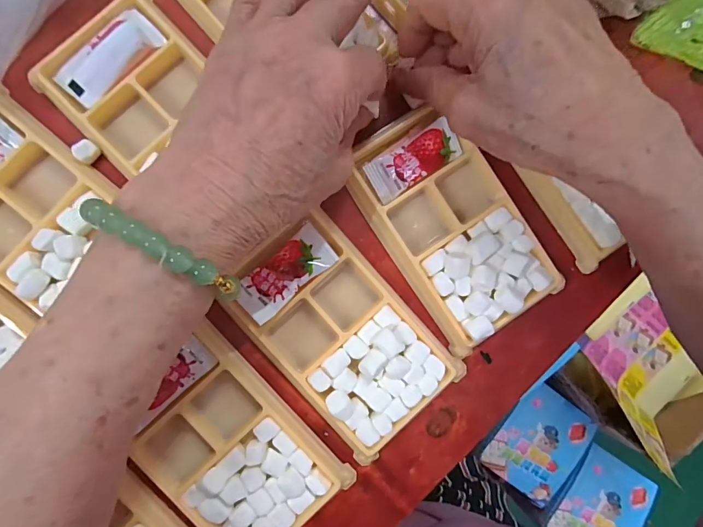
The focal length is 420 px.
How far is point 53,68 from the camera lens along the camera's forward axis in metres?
0.222

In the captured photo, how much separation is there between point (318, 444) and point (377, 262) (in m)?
0.107

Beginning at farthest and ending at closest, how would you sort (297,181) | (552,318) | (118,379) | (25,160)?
(552,318), (25,160), (297,181), (118,379)

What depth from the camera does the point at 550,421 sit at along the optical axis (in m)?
0.688

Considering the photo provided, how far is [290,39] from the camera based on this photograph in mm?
164

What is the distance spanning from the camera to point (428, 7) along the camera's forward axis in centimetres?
19.1

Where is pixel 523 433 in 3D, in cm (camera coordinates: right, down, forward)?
(27.9, 27.6, 68.2)

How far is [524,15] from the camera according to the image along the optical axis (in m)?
0.163

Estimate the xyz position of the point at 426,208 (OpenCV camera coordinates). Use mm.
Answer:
(44, -32, 248)

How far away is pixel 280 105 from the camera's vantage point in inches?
6.38

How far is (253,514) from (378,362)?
105 millimetres

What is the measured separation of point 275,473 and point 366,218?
149 millimetres

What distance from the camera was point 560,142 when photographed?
0.171 m

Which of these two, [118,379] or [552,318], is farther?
[552,318]

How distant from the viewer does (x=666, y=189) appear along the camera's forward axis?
170mm

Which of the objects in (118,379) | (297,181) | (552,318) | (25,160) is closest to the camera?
(118,379)

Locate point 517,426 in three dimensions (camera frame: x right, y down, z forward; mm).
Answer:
(269, 264, 681)

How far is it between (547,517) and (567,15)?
771 millimetres

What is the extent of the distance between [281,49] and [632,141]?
0.471 feet

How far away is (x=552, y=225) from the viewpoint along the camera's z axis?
258 millimetres

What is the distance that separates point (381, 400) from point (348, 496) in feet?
0.197

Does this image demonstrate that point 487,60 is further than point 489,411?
No
